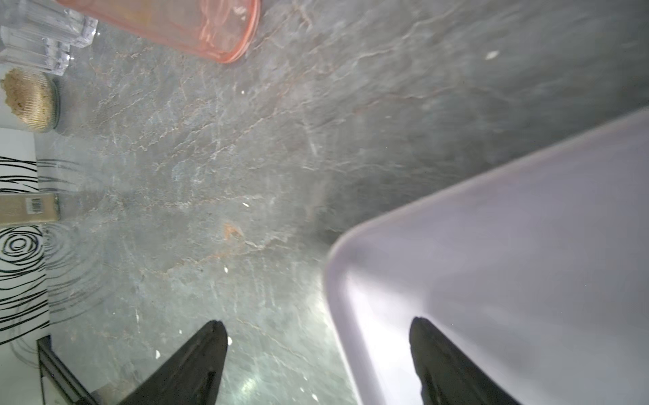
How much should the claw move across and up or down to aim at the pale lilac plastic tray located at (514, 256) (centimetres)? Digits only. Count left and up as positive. [-7.9, +2.9]
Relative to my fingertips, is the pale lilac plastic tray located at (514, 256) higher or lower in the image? higher
